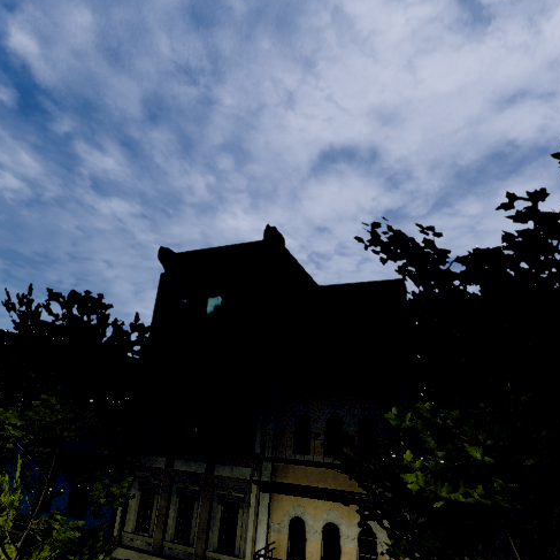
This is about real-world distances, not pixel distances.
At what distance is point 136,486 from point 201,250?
8.78 m

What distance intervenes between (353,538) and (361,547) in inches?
13.9

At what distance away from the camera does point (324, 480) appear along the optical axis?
998cm

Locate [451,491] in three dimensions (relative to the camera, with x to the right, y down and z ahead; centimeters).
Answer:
(233, 289, 472)

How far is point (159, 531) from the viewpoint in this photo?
1114 centimetres

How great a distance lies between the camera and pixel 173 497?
11.6m

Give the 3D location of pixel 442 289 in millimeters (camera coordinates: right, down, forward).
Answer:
(1902, 127, 4262)

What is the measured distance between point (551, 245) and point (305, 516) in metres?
9.83

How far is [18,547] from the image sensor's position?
9221 mm

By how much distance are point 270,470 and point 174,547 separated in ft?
13.1

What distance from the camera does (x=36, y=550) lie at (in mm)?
10376

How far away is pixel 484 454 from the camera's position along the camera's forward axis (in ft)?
13.9

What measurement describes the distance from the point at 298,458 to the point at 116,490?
526 centimetres

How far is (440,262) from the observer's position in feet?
13.1

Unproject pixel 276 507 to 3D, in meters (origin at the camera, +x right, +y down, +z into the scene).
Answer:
(-0.10, 6.66, 10.22)

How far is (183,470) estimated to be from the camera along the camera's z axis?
1160cm

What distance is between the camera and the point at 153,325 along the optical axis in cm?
1449
